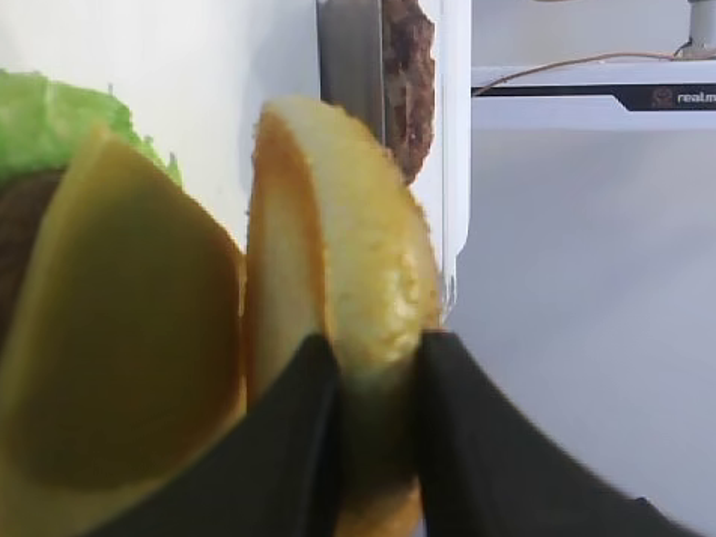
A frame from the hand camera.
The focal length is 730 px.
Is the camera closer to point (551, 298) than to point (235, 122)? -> no
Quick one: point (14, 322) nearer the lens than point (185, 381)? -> yes
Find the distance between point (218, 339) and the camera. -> 16.0cm
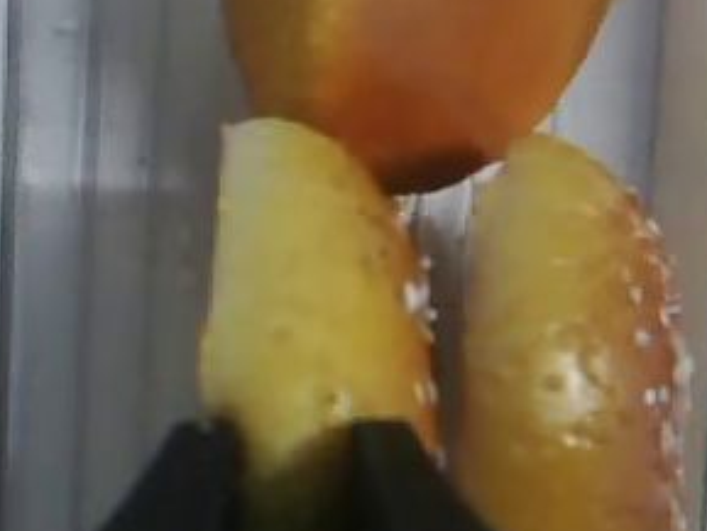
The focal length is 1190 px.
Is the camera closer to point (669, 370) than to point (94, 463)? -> yes
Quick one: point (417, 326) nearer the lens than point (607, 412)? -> yes
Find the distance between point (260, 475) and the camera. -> 11.1cm
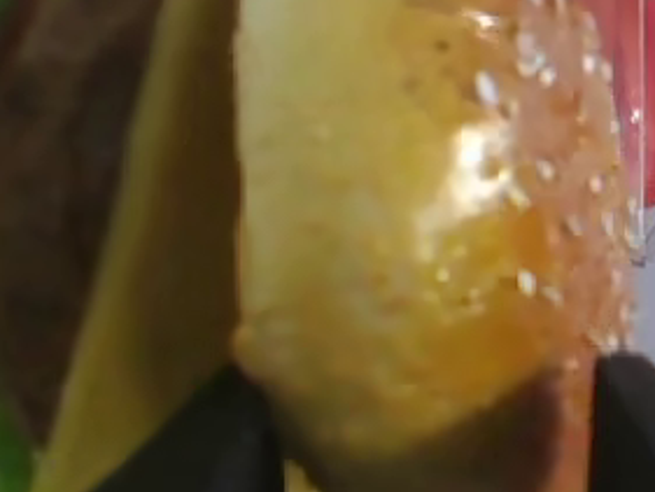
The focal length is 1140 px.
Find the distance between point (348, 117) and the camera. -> 10.4cm
